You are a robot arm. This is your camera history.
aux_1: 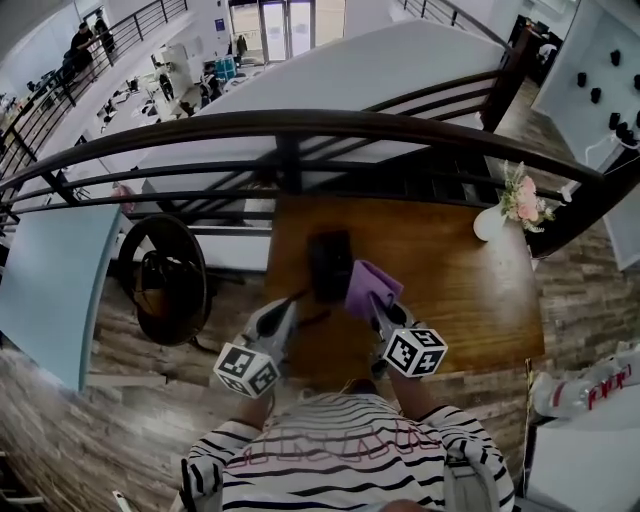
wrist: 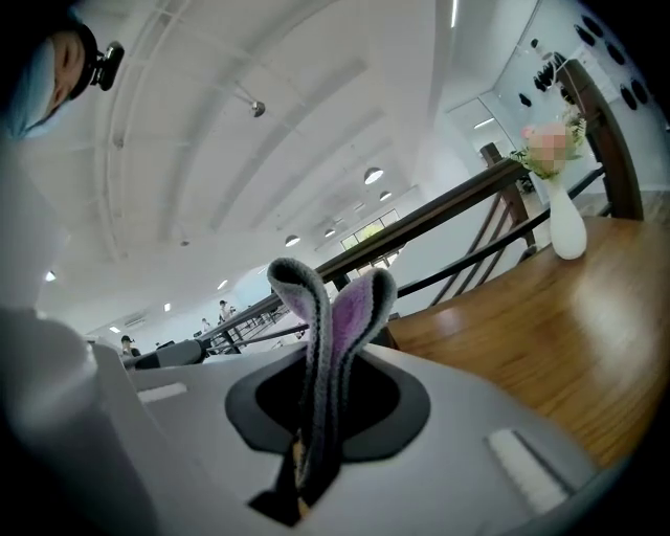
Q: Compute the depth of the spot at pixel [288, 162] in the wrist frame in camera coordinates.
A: approx. 12.4ft
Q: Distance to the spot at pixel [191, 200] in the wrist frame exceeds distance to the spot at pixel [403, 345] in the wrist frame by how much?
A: approx. 8.4ft
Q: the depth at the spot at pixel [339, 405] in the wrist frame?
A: approx. 0.2ft
